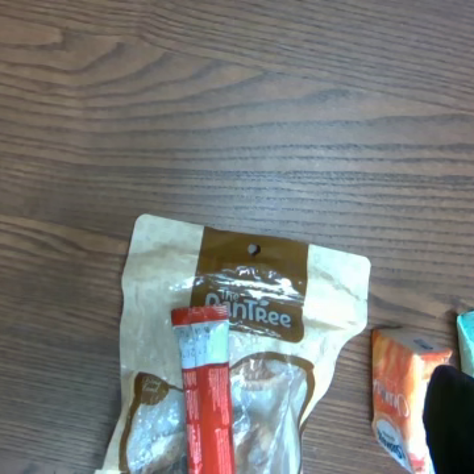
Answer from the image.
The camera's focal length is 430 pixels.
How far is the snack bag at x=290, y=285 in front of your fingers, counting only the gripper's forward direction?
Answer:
~155 millimetres
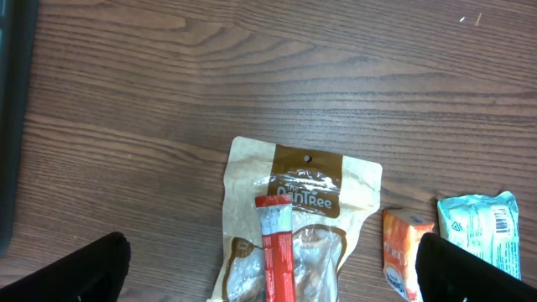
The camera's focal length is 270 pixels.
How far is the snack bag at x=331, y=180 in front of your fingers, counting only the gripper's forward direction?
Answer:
~155 millimetres
